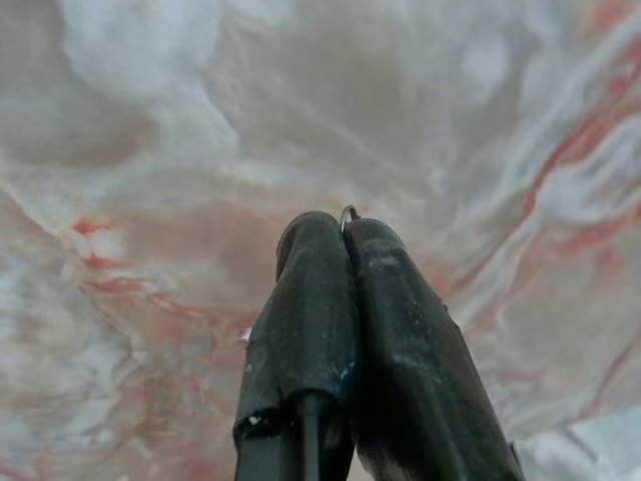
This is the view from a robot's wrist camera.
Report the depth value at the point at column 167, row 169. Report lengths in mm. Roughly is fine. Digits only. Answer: 181
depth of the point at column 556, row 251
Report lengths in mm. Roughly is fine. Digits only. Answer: 276
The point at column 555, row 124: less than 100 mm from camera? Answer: no
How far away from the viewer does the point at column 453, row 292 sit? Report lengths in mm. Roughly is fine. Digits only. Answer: 278
